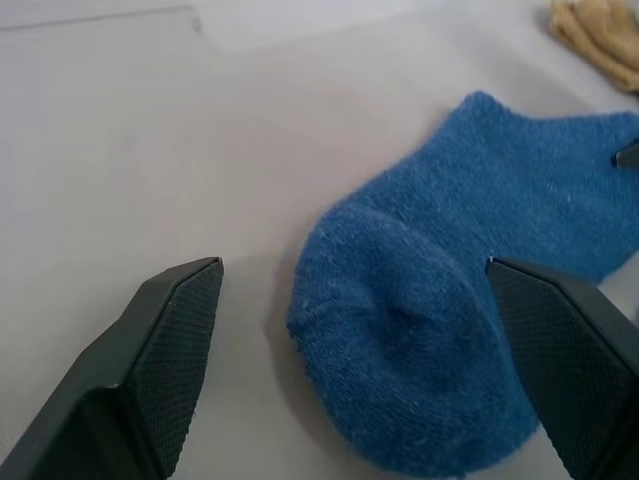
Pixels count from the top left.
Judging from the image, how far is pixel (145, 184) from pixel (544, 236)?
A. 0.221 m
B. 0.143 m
B.
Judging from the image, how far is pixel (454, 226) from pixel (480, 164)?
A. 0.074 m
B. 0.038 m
B.
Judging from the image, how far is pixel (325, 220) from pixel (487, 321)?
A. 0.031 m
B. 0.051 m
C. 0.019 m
B.
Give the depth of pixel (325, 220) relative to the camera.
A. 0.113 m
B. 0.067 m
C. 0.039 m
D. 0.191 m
A.
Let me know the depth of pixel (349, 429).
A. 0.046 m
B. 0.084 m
B.
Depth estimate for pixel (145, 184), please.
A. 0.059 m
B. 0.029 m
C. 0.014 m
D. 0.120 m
D.
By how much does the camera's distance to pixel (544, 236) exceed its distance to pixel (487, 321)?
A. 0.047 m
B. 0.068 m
A.
